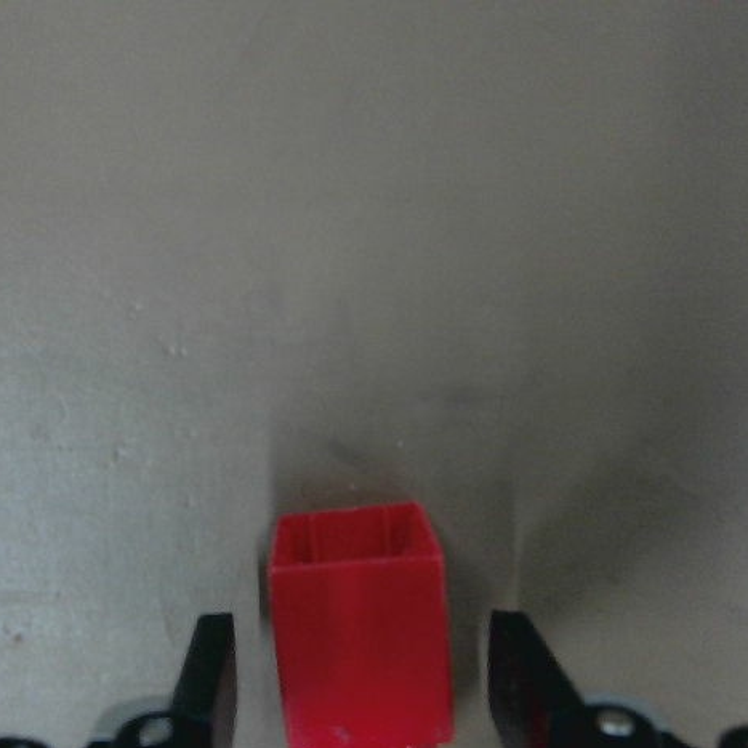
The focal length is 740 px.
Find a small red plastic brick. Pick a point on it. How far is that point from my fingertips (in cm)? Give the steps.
Where the fingertips would meet: at (360, 652), depth: about 16.0 cm
Small red plastic brick: at (357, 575), depth: about 13.2 cm
Forward = object depth - fingertip depth = 13.2 - 16.0 = -2.8 cm
Right of the fingertips: about -0.3 cm
Down from the fingertips: about -2.4 cm
Straight-line distance = sqrt(forward^2 + right^2 + down^2) = sqrt((-2.8)^2 + (-0.3)^2 + (-2.4)^2) = 3.7 cm
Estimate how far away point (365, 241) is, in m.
0.15
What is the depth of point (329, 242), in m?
0.15
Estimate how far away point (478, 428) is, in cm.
15.9
